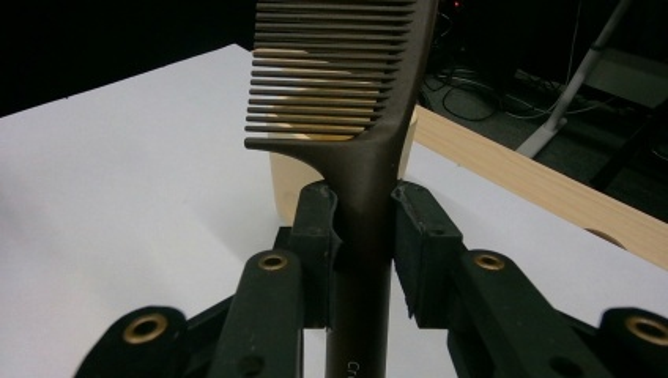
straight-line distance the cup located at 282,185 to the spot at pixel 367,246: 0.168 m
the cup located at 282,185 depth value: 0.252 m
sensor-to-spot at pixel 148,85 distance: 0.443 m
measured depth of the spot at pixel 367,246: 0.091 m
the spot at pixel 634,181 range from camera: 1.303 m
direct distance the spot at pixel 32,340–the spot at pixel 148,85: 0.324 m
nearer to lens (the spot at pixel 608,27 / the spot at pixel 372,301): the spot at pixel 372,301
proximity winner the spot at pixel 456,194 vs the spot at pixel 32,340: the spot at pixel 32,340
